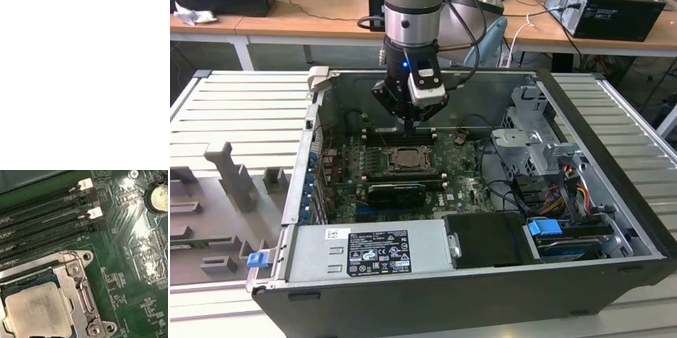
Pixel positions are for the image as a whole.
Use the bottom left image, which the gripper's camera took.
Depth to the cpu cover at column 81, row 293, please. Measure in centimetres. 23.1 centimetres.
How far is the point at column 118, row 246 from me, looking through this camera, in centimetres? 24.1 centimetres.
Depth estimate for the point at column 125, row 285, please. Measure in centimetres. 24.4 centimetres.
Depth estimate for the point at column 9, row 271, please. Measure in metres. 0.224 metres.
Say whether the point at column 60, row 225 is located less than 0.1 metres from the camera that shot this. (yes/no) No.
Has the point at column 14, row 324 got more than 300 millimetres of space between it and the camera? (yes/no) No.
